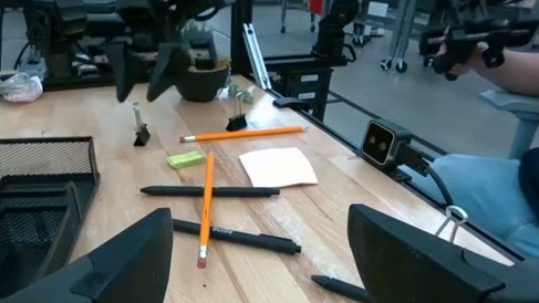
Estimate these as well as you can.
Scrolling through this picture from its upper end, which of the orange pencil near (210, 157) or the black pen near (267, 241) do you come across first?
Answer:
The orange pencil.
If you slide a card upward over the picture from the bottom, which of the orange pencil near (210, 157) or the black pen near (267, 241) disappears later?
Answer:
The orange pencil.
